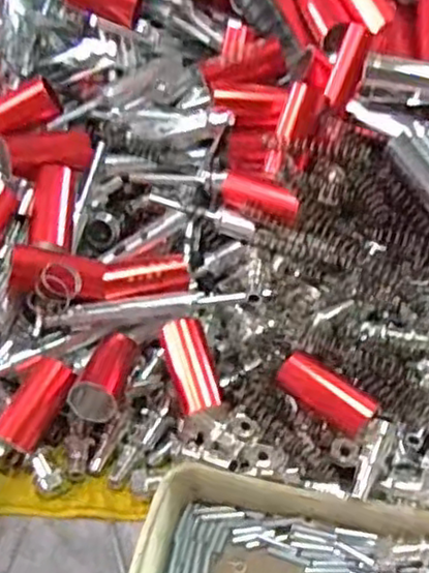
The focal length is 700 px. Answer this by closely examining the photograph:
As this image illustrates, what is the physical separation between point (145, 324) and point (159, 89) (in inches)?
7.91

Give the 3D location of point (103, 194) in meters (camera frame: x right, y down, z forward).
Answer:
(-0.084, -0.067, 0.560)

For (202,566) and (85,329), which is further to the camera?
(85,329)

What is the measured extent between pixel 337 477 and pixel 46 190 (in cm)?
27.6

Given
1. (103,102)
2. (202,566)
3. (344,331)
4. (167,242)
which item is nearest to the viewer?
(202,566)

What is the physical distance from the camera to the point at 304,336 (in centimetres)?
45.9

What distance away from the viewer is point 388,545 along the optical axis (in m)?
0.409

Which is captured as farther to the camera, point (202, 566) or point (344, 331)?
point (344, 331)

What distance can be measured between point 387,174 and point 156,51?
0.895 feet

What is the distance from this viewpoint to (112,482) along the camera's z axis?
1.496 ft

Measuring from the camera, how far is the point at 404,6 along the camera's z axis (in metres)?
0.558

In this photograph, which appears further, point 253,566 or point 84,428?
point 84,428

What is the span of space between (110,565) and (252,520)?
0.312ft

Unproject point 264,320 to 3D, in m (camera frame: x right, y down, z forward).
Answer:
(0.034, 0.024, 0.478)

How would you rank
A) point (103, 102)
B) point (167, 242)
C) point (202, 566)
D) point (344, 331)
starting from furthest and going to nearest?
point (103, 102), point (167, 242), point (344, 331), point (202, 566)

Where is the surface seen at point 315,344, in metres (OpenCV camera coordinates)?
(0.067, 0.039, 0.457)

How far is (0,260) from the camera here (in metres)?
0.507

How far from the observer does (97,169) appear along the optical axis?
554mm

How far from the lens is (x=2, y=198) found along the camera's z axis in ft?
1.647

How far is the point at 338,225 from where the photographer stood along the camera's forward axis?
47.1cm

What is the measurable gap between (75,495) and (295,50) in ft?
1.242

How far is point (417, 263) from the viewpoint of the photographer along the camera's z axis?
18.05 inches
